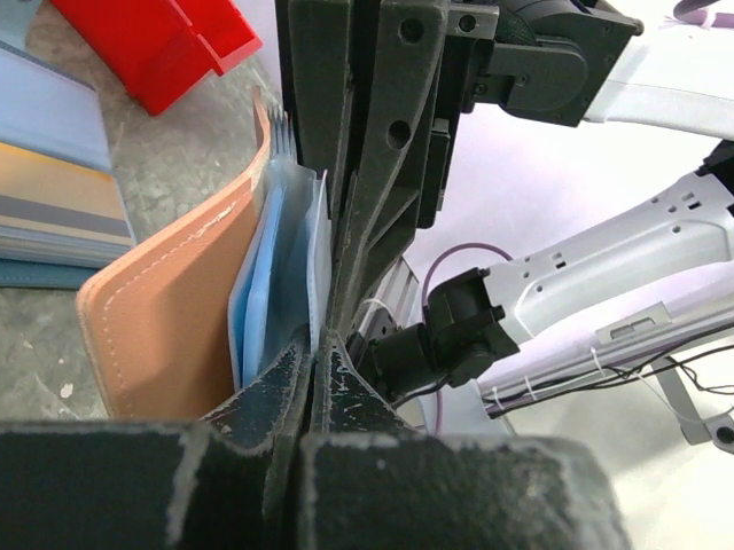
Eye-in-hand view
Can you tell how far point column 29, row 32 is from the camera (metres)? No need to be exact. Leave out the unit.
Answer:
0.32
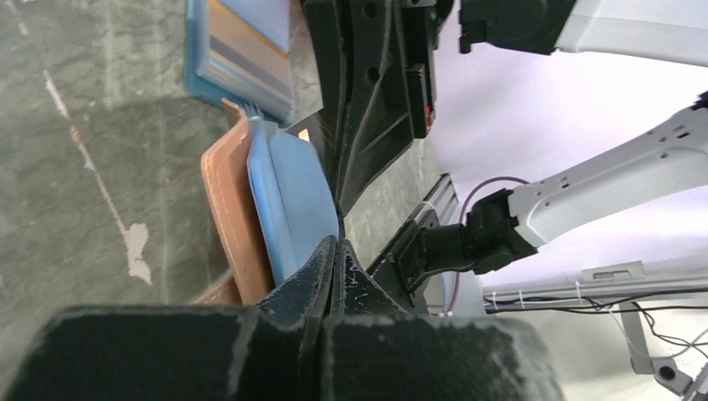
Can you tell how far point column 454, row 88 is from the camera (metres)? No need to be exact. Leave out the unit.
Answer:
0.71
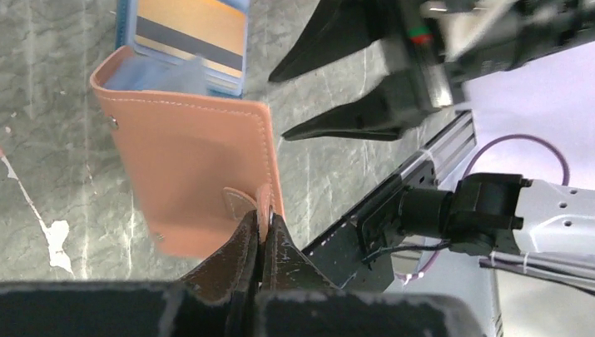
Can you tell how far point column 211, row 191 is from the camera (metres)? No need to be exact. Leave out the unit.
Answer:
0.16
